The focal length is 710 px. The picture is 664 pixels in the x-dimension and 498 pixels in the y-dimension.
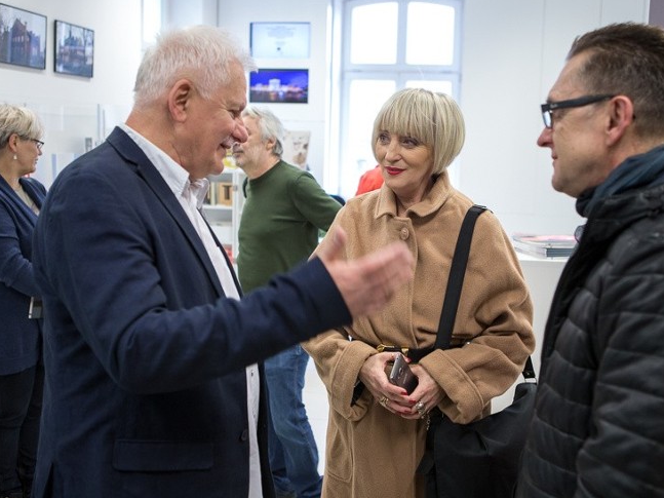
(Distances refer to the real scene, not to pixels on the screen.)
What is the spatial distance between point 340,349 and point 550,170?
6.59 meters

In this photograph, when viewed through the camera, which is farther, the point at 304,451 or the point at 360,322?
the point at 304,451

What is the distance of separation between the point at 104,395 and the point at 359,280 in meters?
0.52

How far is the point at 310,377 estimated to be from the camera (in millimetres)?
5376

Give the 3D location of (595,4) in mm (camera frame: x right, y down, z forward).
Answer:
(2946, -2728, 7824)

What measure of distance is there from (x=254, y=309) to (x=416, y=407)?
82cm

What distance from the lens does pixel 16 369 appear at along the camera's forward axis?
2.94 m

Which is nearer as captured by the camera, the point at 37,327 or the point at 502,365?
the point at 502,365

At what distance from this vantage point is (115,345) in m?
1.07

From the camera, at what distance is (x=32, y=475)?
3.20 metres

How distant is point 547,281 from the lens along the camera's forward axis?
259 centimetres

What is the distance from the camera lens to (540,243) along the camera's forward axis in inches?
107

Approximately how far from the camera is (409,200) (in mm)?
1947

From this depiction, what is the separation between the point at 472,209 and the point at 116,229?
101cm

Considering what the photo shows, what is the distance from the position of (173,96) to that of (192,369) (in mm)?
549

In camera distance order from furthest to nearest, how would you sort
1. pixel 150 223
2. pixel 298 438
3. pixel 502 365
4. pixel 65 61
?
pixel 65 61 → pixel 298 438 → pixel 502 365 → pixel 150 223

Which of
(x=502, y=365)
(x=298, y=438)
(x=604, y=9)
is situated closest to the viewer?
(x=502, y=365)

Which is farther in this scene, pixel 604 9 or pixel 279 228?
pixel 604 9

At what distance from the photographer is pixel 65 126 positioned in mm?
4777

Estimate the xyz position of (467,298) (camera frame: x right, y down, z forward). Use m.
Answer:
(0.35, 0.13, 1.80)

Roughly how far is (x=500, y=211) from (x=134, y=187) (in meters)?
7.30

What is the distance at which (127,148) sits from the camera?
4.28ft

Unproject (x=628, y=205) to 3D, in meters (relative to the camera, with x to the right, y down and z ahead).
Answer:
(0.45, -0.07, 1.06)
